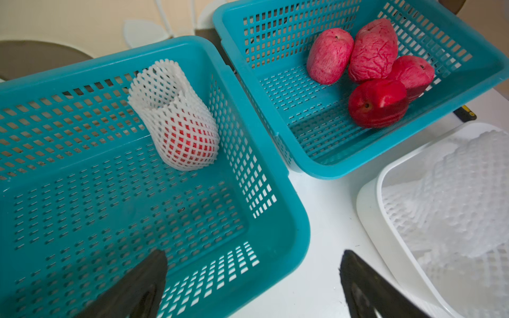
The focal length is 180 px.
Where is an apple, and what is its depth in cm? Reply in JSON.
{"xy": [333, 45], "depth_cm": 28.4}
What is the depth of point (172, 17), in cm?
23.6
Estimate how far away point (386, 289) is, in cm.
6.7
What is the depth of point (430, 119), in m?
0.192
